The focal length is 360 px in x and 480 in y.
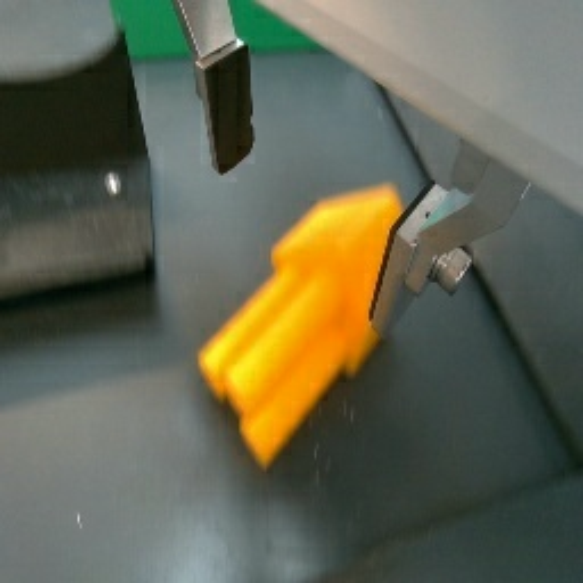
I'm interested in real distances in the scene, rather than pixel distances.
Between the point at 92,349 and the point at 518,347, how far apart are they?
24.5cm

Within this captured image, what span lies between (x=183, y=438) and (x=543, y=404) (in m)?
0.197

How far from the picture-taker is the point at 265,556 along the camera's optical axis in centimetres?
15.6

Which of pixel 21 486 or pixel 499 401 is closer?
pixel 21 486

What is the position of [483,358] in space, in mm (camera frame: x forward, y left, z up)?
(211, -119, -30)

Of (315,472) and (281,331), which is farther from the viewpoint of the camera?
(315,472)

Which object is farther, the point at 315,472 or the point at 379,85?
the point at 379,85

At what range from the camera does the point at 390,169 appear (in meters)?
0.281

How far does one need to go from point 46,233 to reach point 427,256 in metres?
0.218

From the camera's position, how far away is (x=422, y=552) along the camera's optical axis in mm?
149

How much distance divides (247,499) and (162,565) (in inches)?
1.60

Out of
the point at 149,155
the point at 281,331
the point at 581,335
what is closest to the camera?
the point at 281,331

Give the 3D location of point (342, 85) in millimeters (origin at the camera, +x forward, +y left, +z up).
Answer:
(331, -54, 145)

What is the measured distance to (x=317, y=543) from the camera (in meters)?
0.160

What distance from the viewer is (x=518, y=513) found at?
160 millimetres

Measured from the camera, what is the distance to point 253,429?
0.511 feet

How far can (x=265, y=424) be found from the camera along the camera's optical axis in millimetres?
156

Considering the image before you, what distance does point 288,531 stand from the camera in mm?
161

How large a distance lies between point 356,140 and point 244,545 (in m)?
0.239

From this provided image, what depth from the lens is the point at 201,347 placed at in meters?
0.198

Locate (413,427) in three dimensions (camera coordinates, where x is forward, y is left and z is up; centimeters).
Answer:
(18.8, -6.8, -5.4)

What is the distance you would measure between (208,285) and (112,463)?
88mm

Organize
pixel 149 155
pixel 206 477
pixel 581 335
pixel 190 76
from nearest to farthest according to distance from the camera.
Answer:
pixel 206 477, pixel 581 335, pixel 149 155, pixel 190 76
